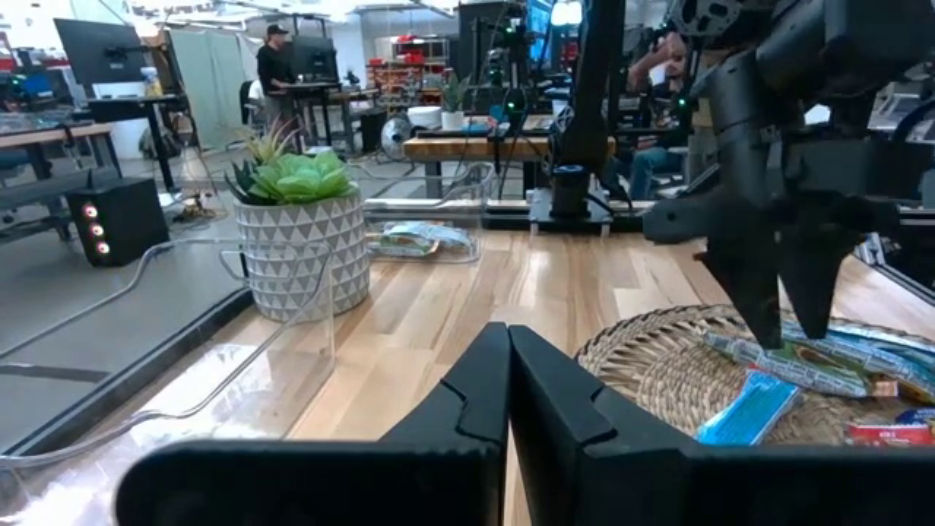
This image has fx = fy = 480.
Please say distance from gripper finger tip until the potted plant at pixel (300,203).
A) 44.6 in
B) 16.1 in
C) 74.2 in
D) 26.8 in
B
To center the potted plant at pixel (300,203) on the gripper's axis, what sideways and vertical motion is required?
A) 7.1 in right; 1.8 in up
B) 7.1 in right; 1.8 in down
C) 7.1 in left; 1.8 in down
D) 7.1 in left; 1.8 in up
C
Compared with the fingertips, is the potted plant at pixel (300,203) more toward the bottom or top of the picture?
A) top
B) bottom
A
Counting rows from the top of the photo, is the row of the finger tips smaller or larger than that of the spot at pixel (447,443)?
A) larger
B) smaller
B
